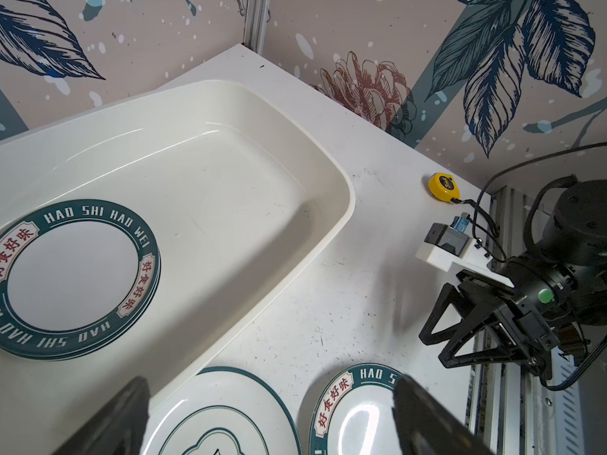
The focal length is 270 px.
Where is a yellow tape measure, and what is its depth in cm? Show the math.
Position in the image: (444, 188)
Edges: (437, 173), (448, 201)
Size in the image = √((448 - 437)² + (201 - 173)²) = 30 px
Real size ≈ 5.9 cm
Distance = focal length · real size / size in the image = 270 · 5.9 / 30 = 53.1 cm
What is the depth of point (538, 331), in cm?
27.1
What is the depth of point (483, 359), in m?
0.295
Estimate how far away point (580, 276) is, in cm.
27.5
